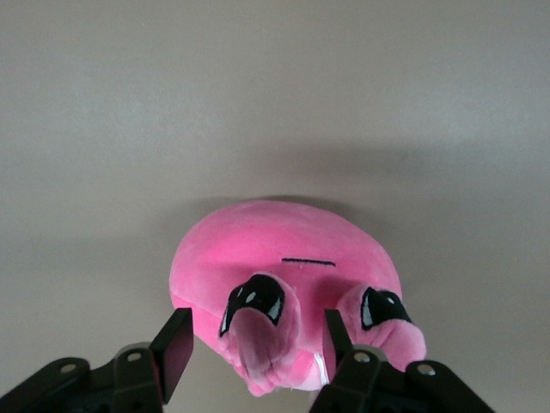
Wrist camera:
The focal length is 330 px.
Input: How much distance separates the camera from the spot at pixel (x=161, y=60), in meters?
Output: Depth: 0.305 meters.
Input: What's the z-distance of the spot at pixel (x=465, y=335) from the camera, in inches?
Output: I'd say 15.0 inches.
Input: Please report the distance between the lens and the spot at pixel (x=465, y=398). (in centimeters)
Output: It's 9.2 centimeters away.
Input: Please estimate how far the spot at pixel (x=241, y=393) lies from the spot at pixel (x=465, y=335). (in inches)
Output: I get 10.5 inches.
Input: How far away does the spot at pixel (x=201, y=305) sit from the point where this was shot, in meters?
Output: Roughly 0.229 meters.
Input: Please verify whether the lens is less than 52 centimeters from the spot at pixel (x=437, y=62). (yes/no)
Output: Yes.
